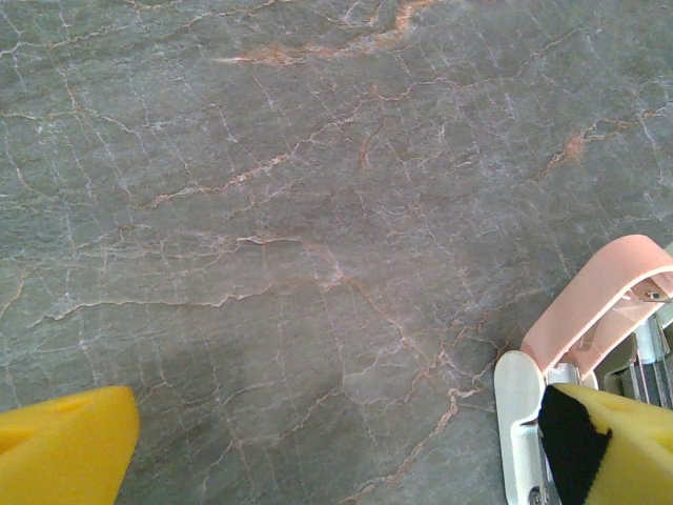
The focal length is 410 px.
Distance (the half-cropped stapler located at (594, 310), the spot at pixel (123, 274)) (centimeters) = 15.5
distance camera to the half-cropped stapler located at (594, 310) (centimeters) = 12.9
the spot at pixel (258, 409) camera distance (centimeters) = 14.2
the spot at pixel (147, 382) vs the spot at pixel (333, 341) closest = spot at pixel (147, 382)
